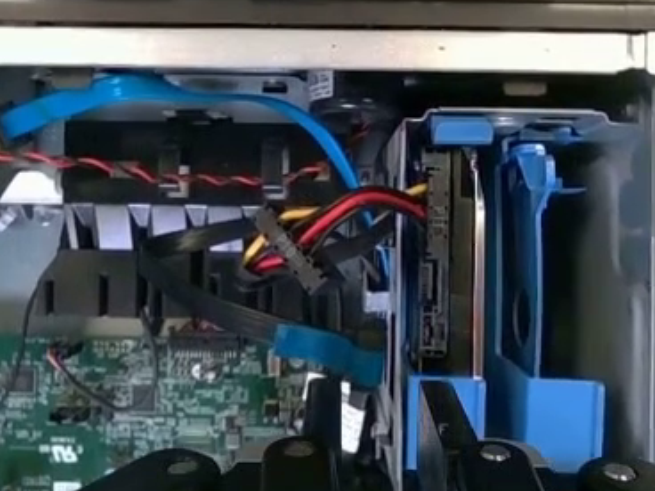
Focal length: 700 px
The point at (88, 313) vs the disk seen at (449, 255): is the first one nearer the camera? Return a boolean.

False

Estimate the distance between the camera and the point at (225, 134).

Roughly 25.1cm.

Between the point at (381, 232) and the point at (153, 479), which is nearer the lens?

The point at (153, 479).

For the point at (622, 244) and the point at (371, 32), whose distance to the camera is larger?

The point at (622, 244).

